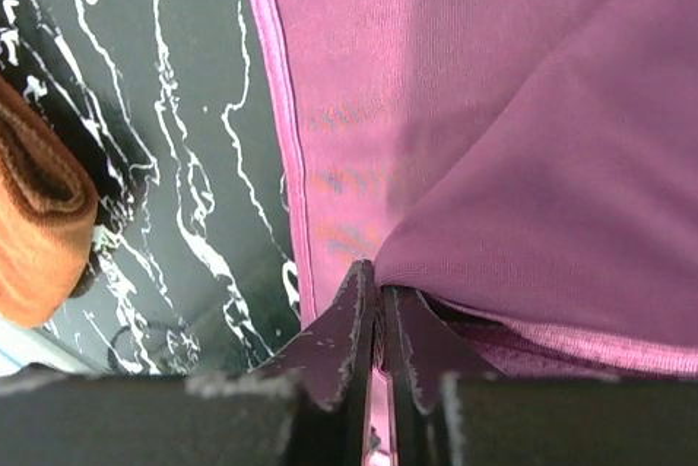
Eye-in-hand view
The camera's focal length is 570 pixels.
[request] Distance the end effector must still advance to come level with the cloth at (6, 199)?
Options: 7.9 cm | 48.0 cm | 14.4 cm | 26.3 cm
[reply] 7.9 cm
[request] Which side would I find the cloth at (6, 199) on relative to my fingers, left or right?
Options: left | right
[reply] left
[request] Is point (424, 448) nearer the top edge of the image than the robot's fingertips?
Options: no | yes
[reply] no
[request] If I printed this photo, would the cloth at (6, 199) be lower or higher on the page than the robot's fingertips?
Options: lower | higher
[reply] higher
